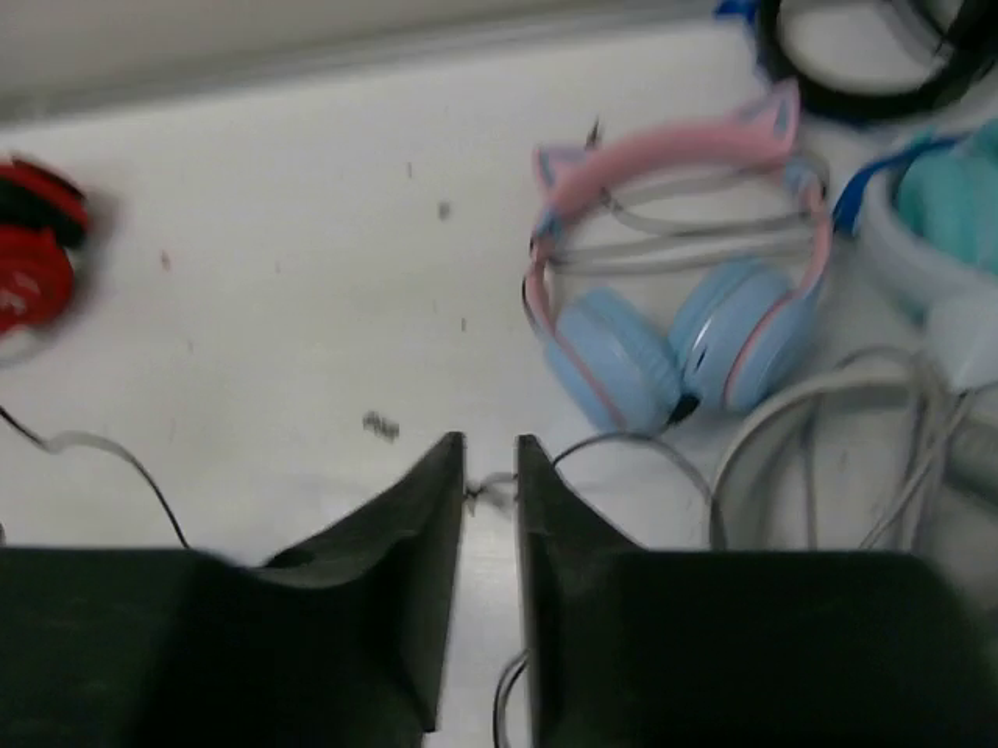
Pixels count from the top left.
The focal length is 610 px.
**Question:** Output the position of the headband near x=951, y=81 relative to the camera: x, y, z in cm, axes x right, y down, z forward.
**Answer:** (25.9, -17.0, 35.7)

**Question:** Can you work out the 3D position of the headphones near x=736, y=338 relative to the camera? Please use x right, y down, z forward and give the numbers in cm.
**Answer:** (10.9, -1.5, 29.8)

